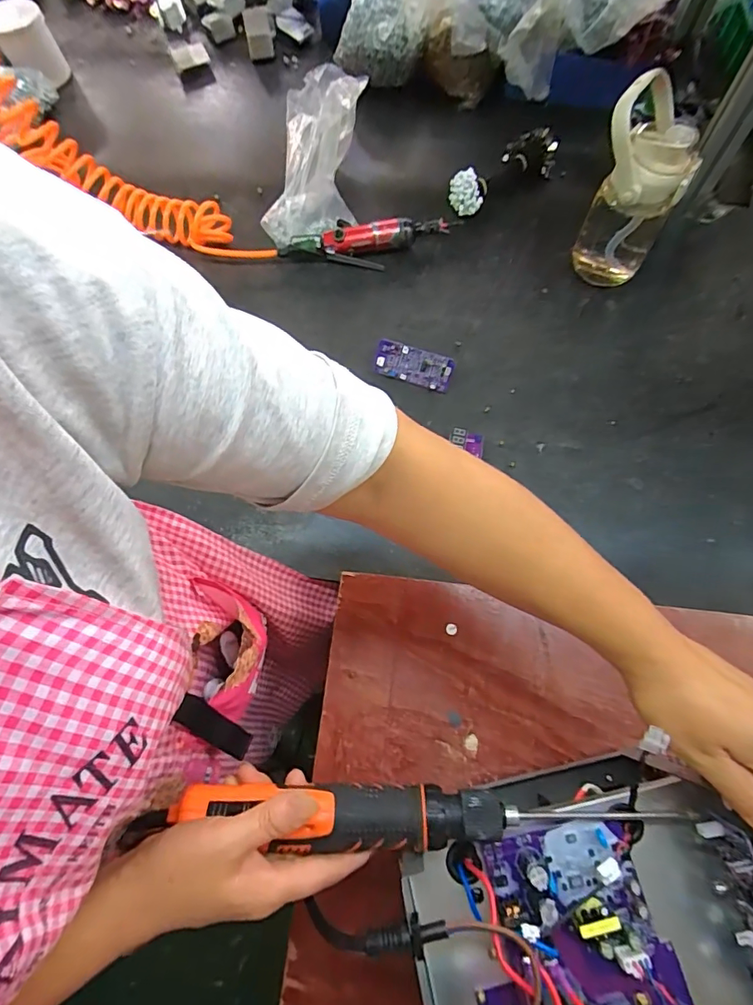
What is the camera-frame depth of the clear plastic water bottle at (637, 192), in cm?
64.3
